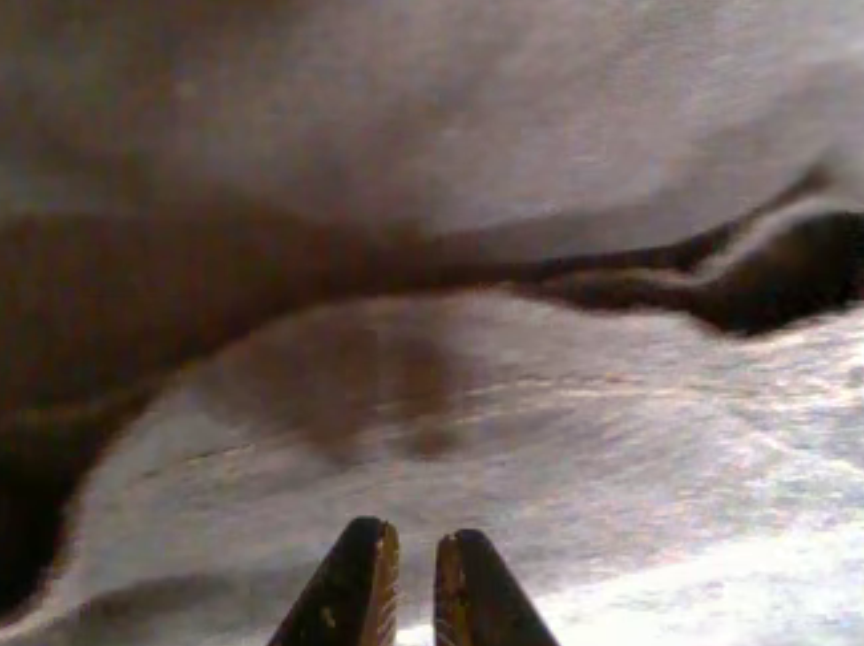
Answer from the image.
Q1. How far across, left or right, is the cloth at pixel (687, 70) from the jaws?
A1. right 20 mm

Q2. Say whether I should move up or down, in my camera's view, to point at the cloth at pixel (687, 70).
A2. up

